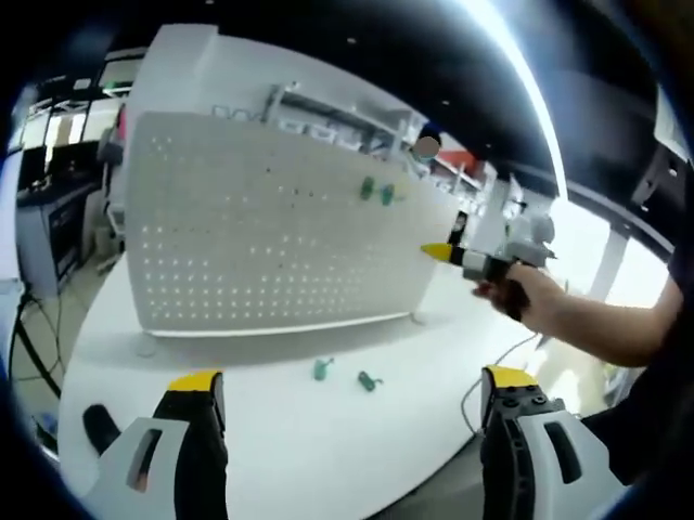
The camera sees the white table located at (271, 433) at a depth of 25 cm.
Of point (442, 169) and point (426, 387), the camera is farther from point (442, 169).
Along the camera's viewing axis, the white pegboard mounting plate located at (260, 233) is 34 cm out.
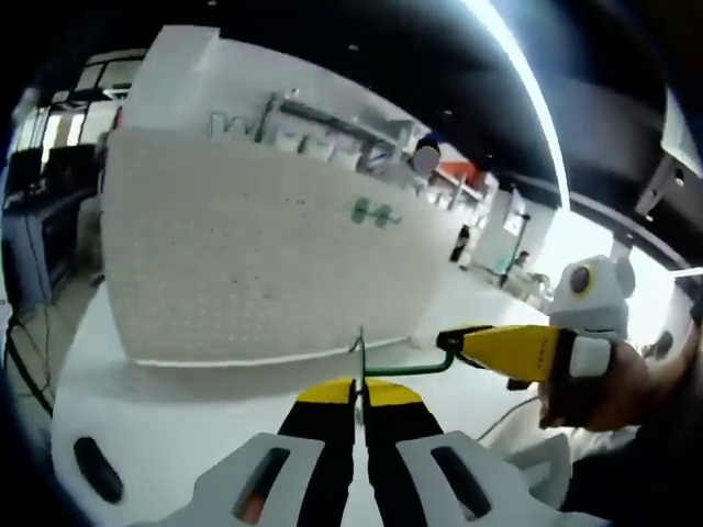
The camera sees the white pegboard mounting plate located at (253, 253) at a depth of 31 cm.
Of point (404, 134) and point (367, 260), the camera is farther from point (404, 134).
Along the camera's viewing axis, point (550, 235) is 372 cm out.
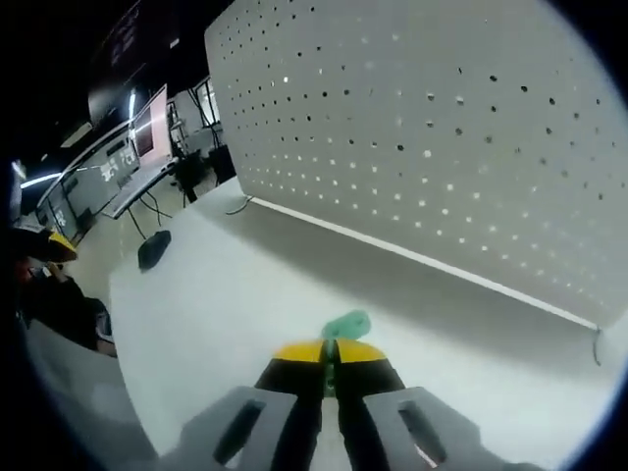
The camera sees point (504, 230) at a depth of 14 cm.
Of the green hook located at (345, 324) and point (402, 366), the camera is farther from the green hook located at (345, 324).
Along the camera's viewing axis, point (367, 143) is 18 cm out.
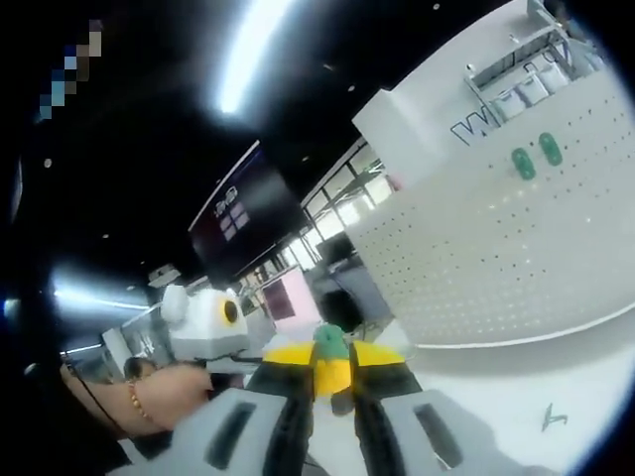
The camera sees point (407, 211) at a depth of 36 cm.
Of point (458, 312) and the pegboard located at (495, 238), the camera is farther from point (458, 312).
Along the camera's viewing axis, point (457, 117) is 192 cm out.
